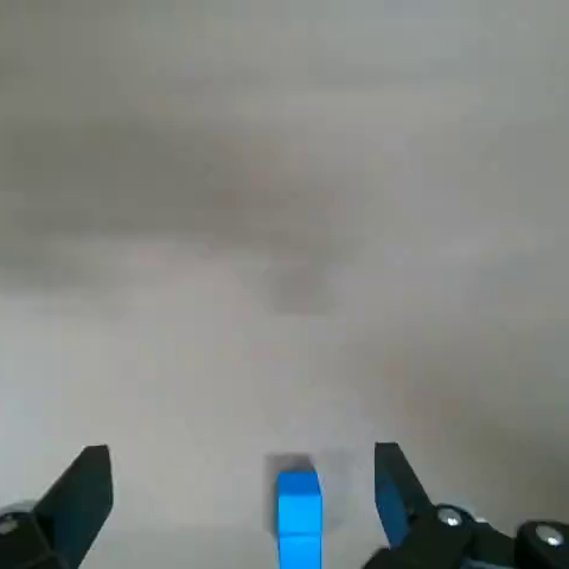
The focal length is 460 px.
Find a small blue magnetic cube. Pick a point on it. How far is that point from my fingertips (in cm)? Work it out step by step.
Where the fingertips would meet: pixel (246, 447), depth ~ 15.6 cm
Small blue magnetic cube: pixel (300, 500), depth ~ 21.2 cm
Forward = object depth - fingertip depth = 21.2 - 15.6 = 5.6 cm
Right of the fingertips ~ 2.2 cm
Down from the fingertips ~ 4.5 cm
Total distance = sqrt(forward**2 + right**2 + down**2) = sqrt(5.6**2 + 2.2**2 + 4.5**2) = 7.5 cm
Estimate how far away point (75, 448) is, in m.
0.22
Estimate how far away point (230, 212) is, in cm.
20.6
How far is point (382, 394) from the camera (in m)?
0.22
